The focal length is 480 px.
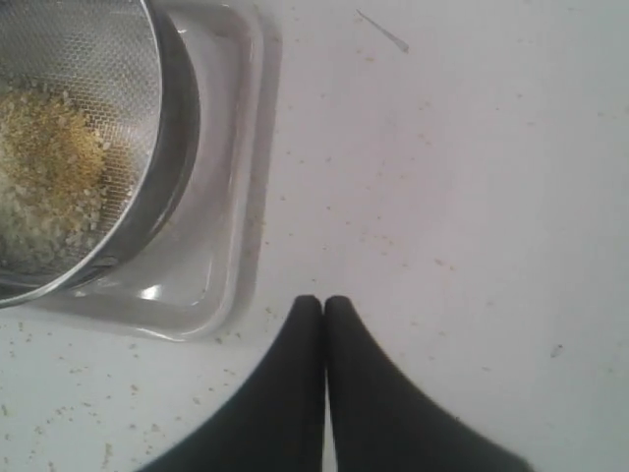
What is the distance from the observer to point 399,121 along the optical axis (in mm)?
252

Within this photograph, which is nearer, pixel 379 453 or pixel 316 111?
pixel 379 453

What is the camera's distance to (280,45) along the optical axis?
27.2 centimetres

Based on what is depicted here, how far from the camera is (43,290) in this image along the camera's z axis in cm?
22.6

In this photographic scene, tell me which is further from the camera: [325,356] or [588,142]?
[588,142]

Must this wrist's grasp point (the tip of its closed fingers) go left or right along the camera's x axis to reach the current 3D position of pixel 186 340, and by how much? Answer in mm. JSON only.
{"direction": "left", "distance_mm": 66}

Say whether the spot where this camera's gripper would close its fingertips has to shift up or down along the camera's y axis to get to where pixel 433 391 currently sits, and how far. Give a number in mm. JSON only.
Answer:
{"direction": "down", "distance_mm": 50}

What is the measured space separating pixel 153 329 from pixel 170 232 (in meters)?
0.052

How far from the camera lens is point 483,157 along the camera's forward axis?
0.787 ft

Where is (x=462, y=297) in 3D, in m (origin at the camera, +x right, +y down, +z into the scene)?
(0.071, 0.039, 0.232)

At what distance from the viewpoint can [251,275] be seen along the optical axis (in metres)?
0.254

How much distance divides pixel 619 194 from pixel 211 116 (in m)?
0.207

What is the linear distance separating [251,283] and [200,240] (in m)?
0.036

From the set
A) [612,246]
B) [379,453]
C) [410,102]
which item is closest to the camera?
[379,453]

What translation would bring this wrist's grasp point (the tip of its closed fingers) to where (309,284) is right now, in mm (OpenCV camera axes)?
(-2, 3, 128)

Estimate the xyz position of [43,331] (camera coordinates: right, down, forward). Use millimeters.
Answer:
(-150, 64, 272)

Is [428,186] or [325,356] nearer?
[325,356]

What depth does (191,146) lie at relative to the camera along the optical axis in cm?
25.9

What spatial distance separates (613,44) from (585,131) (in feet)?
0.148

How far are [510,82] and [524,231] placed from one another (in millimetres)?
75

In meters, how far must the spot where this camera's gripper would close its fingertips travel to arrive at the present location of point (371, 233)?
0.131

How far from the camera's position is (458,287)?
0.765ft

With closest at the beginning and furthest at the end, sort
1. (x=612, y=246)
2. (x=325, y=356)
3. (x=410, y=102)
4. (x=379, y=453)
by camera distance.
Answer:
(x=379, y=453) < (x=325, y=356) < (x=612, y=246) < (x=410, y=102)

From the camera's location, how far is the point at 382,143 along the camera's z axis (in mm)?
251

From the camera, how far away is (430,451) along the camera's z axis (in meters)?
0.062

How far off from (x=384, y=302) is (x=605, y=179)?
0.118 meters

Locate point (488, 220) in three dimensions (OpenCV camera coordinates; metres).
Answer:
(0.085, 0.002, 0.235)
